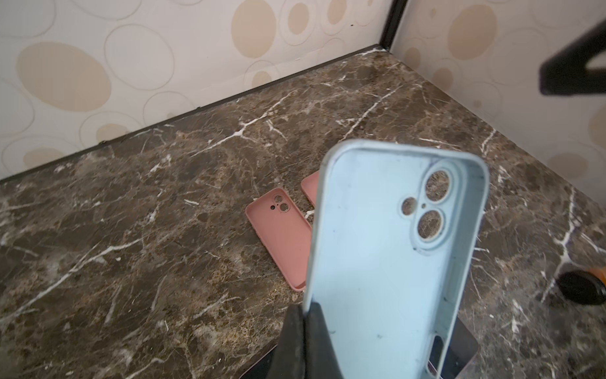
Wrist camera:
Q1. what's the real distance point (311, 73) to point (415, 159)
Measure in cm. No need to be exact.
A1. 55 cm

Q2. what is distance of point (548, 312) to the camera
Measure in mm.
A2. 313 mm

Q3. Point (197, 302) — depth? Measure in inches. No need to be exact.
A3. 12 in

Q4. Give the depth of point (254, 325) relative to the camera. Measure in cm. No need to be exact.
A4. 28 cm

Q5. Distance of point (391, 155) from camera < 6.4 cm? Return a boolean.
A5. false

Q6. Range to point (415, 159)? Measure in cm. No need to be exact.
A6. 9 cm

